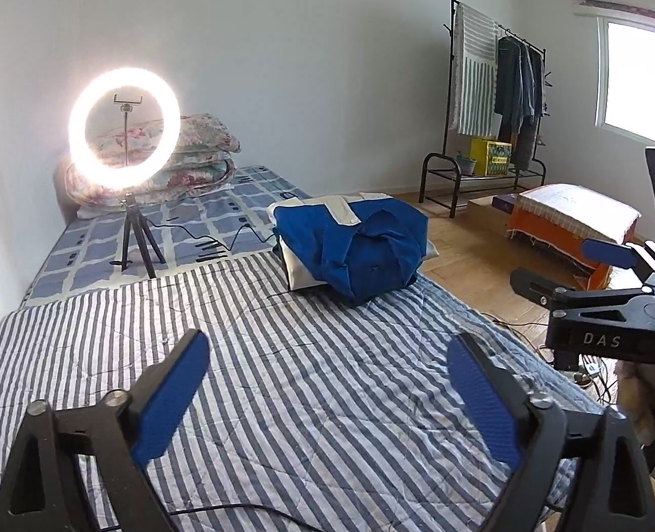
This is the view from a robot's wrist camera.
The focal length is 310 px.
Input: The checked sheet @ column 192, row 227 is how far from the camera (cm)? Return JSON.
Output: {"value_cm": 89.7}
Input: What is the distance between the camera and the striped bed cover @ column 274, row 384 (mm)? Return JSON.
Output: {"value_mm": 411}
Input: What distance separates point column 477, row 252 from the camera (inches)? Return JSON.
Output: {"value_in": 58.2}
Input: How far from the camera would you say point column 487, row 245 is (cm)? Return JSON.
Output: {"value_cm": 155.0}
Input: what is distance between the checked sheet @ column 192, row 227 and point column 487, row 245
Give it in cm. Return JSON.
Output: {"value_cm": 145.6}
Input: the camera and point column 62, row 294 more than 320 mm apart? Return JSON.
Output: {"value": true}
